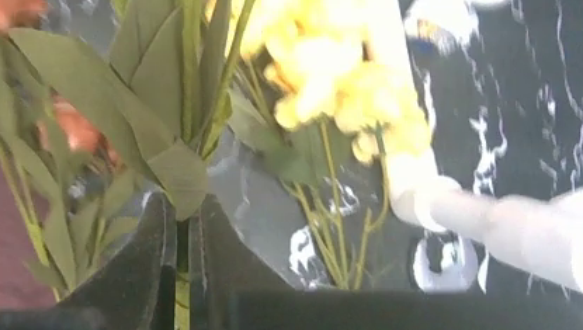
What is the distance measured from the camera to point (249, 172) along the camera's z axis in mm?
404

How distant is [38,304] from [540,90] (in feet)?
1.226

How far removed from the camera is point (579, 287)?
0.268m

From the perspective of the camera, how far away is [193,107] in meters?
0.120

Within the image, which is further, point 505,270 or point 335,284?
point 505,270

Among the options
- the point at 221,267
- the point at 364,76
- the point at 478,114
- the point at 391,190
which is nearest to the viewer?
the point at 221,267

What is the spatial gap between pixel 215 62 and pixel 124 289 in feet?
0.176

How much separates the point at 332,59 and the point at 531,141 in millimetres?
186

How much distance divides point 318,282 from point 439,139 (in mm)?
129

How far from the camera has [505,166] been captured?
18.00 inches

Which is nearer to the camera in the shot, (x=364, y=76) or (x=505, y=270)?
(x=364, y=76)

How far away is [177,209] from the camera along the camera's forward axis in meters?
0.126

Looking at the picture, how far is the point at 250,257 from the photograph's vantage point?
10.0 cm

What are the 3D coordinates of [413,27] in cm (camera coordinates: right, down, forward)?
(7.8, -9.0, 40.7)

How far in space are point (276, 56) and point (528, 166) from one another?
0.214 metres

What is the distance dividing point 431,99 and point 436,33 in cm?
4.7

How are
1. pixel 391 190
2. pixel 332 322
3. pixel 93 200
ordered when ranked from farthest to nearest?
pixel 391 190 → pixel 93 200 → pixel 332 322

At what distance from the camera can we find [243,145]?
40.1 centimetres

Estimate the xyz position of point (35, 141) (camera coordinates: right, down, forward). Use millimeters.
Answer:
(-145, -13, 328)

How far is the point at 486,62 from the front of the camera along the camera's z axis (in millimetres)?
447

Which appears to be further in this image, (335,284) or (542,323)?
(335,284)

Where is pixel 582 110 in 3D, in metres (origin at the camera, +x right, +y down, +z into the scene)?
(0.206, -0.041, 0.473)

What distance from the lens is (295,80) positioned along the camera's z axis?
1.176ft
